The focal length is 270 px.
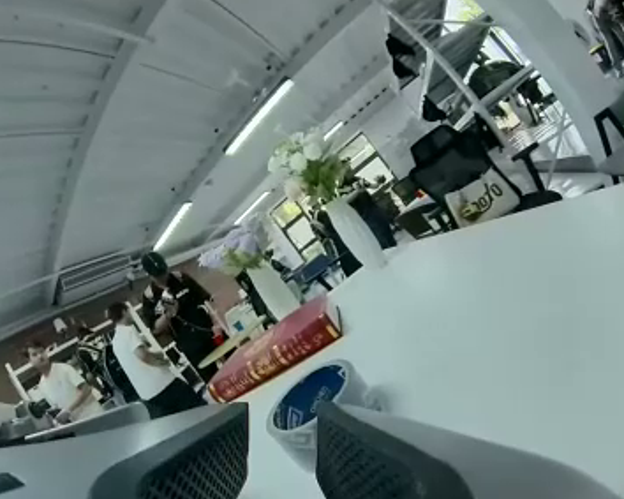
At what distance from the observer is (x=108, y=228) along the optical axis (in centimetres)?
317.1

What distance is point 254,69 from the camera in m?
2.708

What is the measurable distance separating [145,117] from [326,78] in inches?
109.04

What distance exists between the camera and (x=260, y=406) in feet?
1.135

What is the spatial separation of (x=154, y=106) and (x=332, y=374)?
9.449 feet

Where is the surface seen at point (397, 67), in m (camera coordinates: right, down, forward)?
(0.768, -1.588, 2.102)

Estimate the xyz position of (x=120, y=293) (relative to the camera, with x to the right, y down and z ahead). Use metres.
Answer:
(-3.292, 0.718, 3.882)

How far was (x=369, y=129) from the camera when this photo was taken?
192.52 inches

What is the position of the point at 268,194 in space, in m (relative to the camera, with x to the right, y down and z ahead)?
(-0.711, -0.923, 4.402)

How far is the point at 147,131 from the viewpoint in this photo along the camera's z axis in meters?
2.365

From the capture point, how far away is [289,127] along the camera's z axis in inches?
176.26

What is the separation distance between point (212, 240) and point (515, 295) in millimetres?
4679

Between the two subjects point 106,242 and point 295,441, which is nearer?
point 295,441

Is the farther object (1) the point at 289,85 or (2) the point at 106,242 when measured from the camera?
(2) the point at 106,242

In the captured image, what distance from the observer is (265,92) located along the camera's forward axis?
9.487ft

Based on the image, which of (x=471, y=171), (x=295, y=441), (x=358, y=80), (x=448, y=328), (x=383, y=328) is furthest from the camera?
(x=358, y=80)

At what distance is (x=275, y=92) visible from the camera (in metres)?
2.764

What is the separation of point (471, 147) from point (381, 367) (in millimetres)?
1740

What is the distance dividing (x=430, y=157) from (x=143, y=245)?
4.503 m

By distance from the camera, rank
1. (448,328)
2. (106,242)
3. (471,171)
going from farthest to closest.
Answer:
(106,242)
(471,171)
(448,328)

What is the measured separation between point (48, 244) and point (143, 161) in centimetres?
158.4

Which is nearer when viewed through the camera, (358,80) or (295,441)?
(295,441)

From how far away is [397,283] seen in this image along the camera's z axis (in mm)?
482
